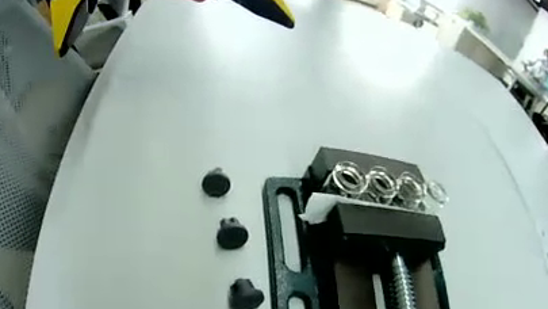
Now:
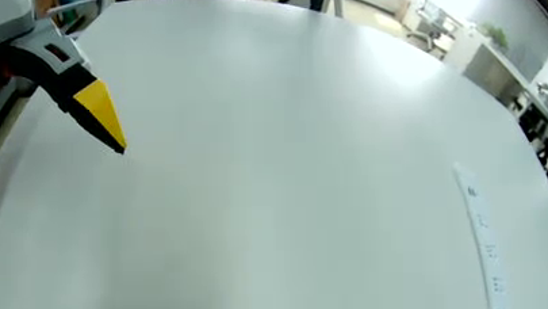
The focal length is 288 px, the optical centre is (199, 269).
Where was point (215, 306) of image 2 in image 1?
hidden
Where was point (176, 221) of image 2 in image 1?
[322, 109]
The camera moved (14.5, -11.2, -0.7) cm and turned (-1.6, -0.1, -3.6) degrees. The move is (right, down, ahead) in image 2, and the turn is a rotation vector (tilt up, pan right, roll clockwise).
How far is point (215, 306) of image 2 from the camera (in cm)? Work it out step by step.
Match in image 1: hidden, so can't triangulate
Depth ~ 20.5 cm
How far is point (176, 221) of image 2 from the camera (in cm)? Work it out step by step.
Match in image 1: (322, 109)
Lens distortion: too large to triangulate
Depth ~ 22.7 cm
